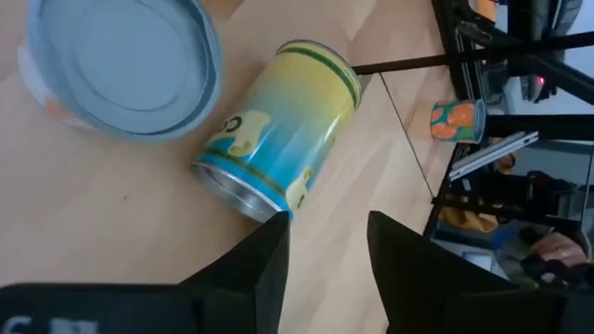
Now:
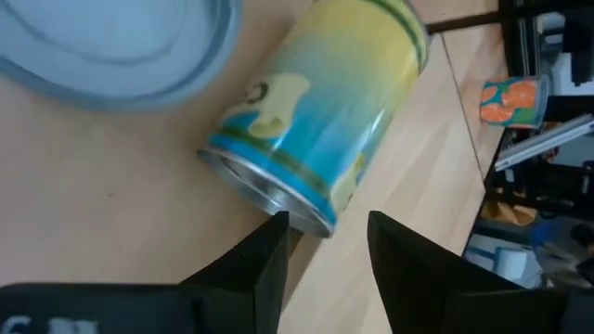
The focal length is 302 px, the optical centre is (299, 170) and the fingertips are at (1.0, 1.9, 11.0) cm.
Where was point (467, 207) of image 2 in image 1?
[415, 210]
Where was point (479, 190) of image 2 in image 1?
[426, 196]
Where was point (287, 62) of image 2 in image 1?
[255, 102]
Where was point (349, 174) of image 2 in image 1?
[299, 181]
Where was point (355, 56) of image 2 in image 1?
[304, 97]
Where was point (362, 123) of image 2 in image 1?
[308, 145]
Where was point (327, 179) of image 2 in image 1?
[284, 185]
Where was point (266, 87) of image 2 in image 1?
[240, 120]
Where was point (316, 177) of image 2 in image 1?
[277, 183]
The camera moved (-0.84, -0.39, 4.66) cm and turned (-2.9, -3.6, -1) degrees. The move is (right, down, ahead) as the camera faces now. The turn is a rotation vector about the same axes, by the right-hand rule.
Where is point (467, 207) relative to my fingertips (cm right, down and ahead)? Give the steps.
Match in image 1: (415, 210)
Lens distortion: small
Without the rotation = (415, 210) rotated by (2.9, 3.6, 1) degrees = (436, 198)
Shift in x = 436 − 467 = -31 px
Pixels from centre = 436 − 299 = 137 px
Depth = (focal length × move right − pixels from centre × move ahead) / shift = (302 × (-0.84) − 137 × 4.66) / (-31) = (-253.68 − 638.42) / (-31) = -892.1 / (-31) = 28.8 cm
Right of the camera ≈ 16.2 cm
Down from the camera ≈ 3.6 cm
From the fingertips = (right, down, depth) − fingertips = (16.2, 3.6, 28.8) − (1.0, 1.9, 11.0) = (15.2, 1.7, 17.8) cm
If I closed now, would that point be between the fingertips? no
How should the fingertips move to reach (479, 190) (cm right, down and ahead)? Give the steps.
Match in image 1: (426, 196)
Lens distortion: small
Without the rotation = (426, 196) rotated by (2.9, 3.6, 1) degrees = (448, 184)
Shift in x = 448 − 479 = -31 px
Pixels from centre = 448 − 299 = 149 px
Depth = (focal length × move right − pixels from centre × move ahead) / shift = (302 × (-0.84) − 149 × 4.66) / (-31) = (-253.68 − 694.34) / (-31) = -948.02 / (-31) = 30.6 cm
Right of the camera ≈ 18.4 cm
Down from the camera ≈ 2.1 cm
From the fingertips = (right, down, depth) − fingertips = (18.4, 2.1, 30.6) − (1.0, 1.9, 11.0) = (17.4, 0.2, 19.6) cm
If I closed now, would that point be between the fingertips? no
